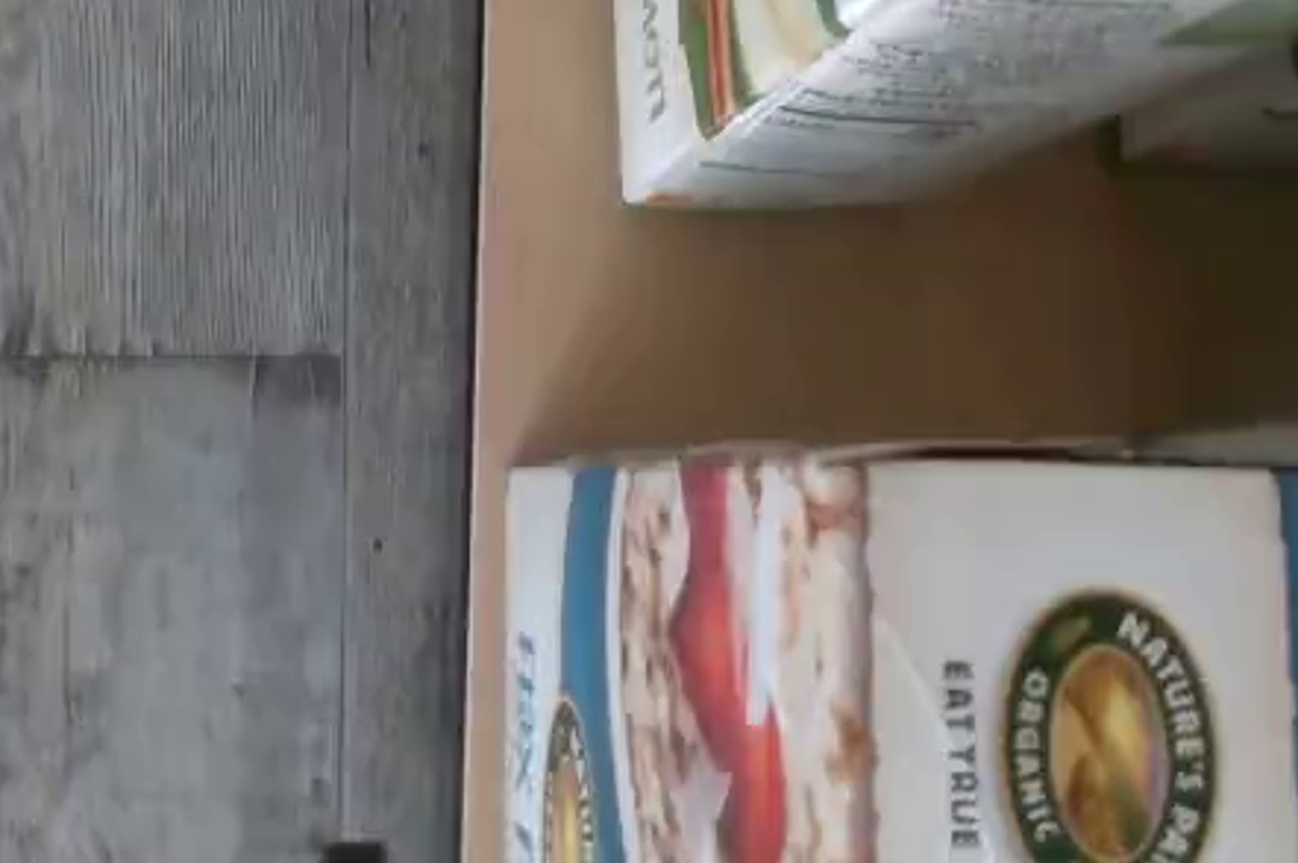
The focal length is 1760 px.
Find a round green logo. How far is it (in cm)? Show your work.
Position in the image: (1108, 755)
Opposite edges: (1005, 729), (1211, 729)
Span in the image = 1211 − 1005 = 206 px
Physical span ≈ 2.0 cm
Depth = focal length × physical span / span in the image = 1760 × 2.0 / 206 = 17.1 cm
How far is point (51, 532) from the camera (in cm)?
43.0
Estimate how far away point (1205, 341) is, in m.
0.39
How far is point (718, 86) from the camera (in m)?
0.29
